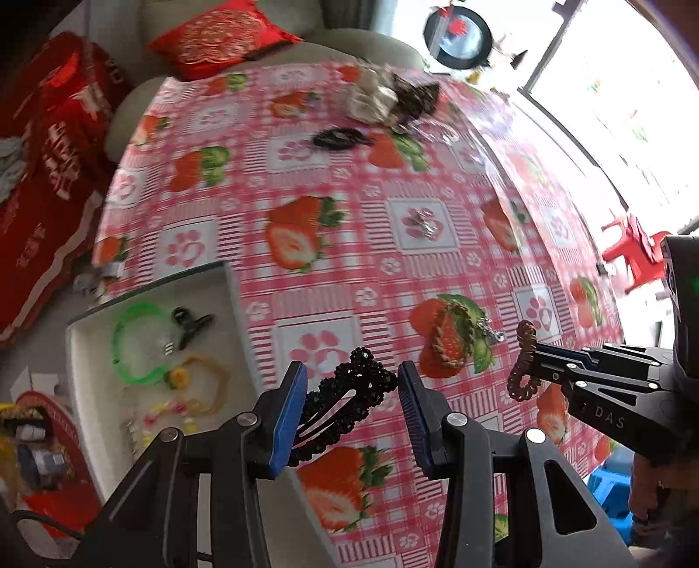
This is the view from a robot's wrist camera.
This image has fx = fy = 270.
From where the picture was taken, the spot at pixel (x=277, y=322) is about 0.23 metres away.
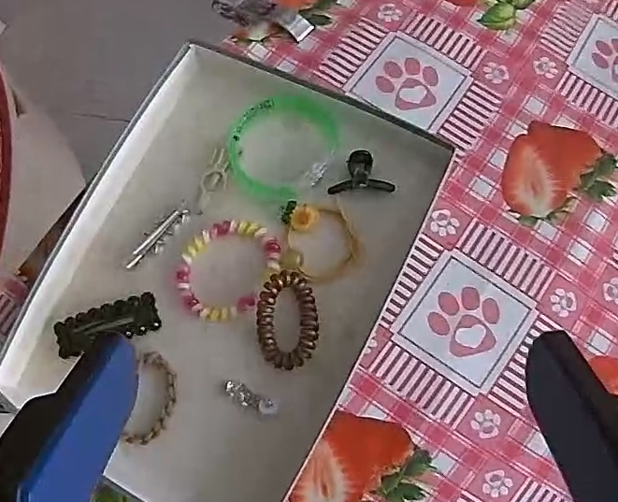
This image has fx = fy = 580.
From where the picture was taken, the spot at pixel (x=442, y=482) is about 0.34 metres away.
